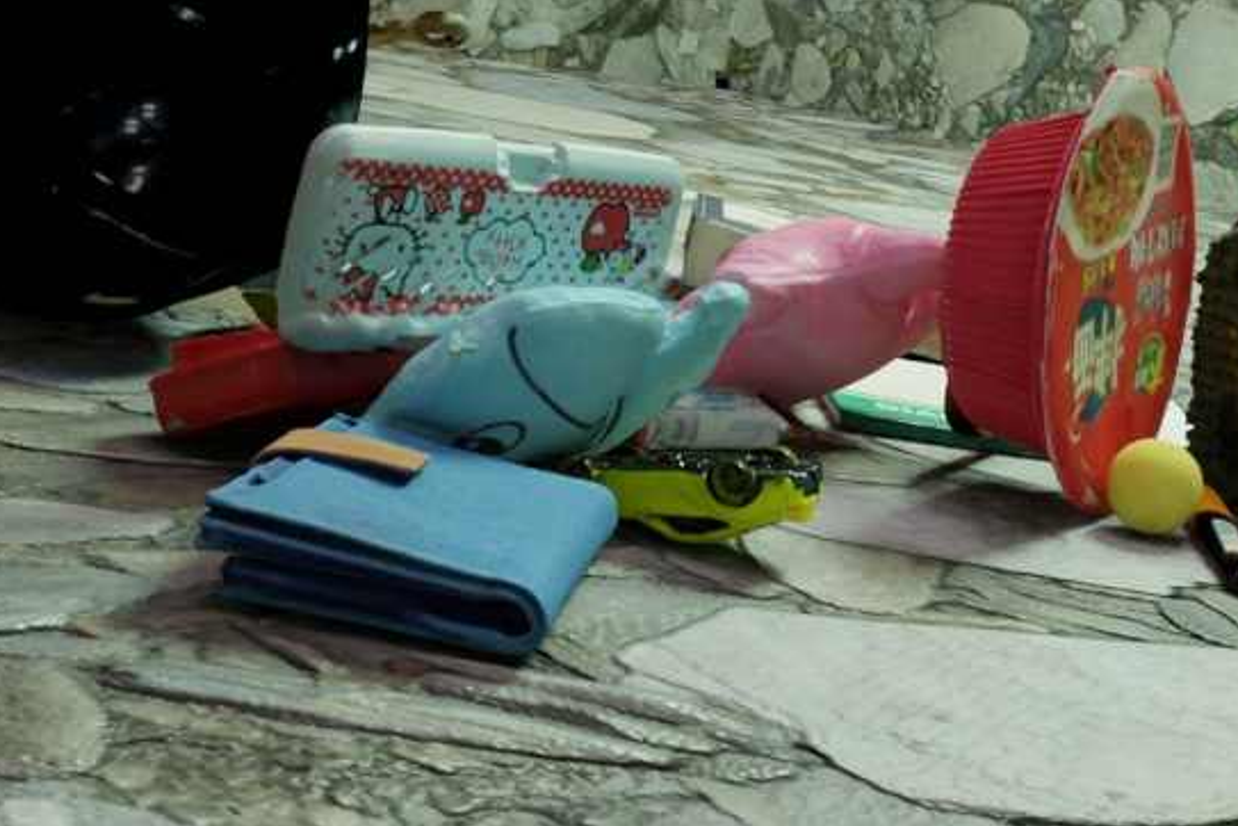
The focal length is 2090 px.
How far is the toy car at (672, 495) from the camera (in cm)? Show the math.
Opposite edges: (555, 468), (822, 471)
Actual span ~ 9.5 cm
Span in the image = sqrt((822 - 555)**2 + (471 - 468)**2) = 267 px
Depth = focal length * actual span / span in the image = 2090 * 9.5 / 267 = 74.4 cm
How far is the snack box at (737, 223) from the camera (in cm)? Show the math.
Opposite edges: (682, 262), (934, 341)
Actual span ~ 16.0 cm
Span in the image = sqrt((934 - 682)**2 + (341 - 262)**2) = 264 px
Depth = focal length * actual span / span in the image = 2090 * 16.0 / 264 = 126.7 cm
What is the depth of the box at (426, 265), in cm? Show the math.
Opposite edges: (152, 384), (686, 184)
Actual span ~ 21.8 cm
Span in the image = sqrt((686 - 152)**2 + (384 - 184)**2) = 570 px
Depth = focal length * actual span / span in the image = 2090 * 21.8 / 570 = 79.9 cm
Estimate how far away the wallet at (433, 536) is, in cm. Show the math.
Opposite edges: (209, 493), (585, 576)
Actual span ~ 11.9 cm
Span in the image = sqrt((585 - 209)**2 + (576 - 493)**2) = 385 px
Depth = focal length * actual span / span in the image = 2090 * 11.9 / 385 = 64.6 cm
